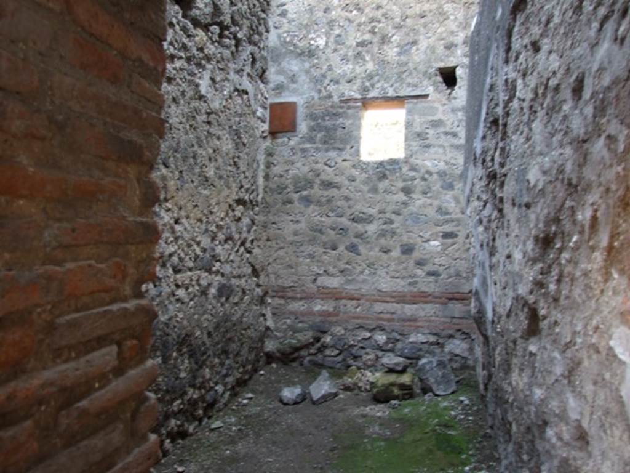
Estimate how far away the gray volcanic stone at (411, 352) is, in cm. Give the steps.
Opposite edges: (397, 348), (423, 354)
Physical size: about 24.5 cm
Apparent size = sqrt((423 - 397)^2 + (354 - 348)^2) = 27 px
Focal length: about 540 px
Distance = focal length * physical size / apparent size = 540 * 24.5 / 27 = 490.0 cm
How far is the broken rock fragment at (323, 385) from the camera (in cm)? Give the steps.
Opposite edges: (309, 398), (334, 381)
Physical size: about 24.9 cm
Apparent size = sqrt((334 - 309)^2 + (398 - 381)^2) = 30 px
Distance = focal length * physical size / apparent size = 540 * 24.9 / 30 = 448.2 cm
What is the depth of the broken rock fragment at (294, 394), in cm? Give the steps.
Opposite edges: (278, 395), (306, 395)
Physical size: about 22.6 cm
Apparent size = 306 - 278 = 28 px
Distance = focal length * physical size / apparent size = 540 * 22.6 / 28 = 435.9 cm
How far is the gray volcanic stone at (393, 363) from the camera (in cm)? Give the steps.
Opposite edges: (380, 359), (409, 367)
Physical size: about 26.9 cm
Apparent size = sqrt((409 - 380)^2 + (367 - 359)^2) = 30 px
Distance = focal length * physical size / apparent size = 540 * 26.9 / 30 = 484.2 cm
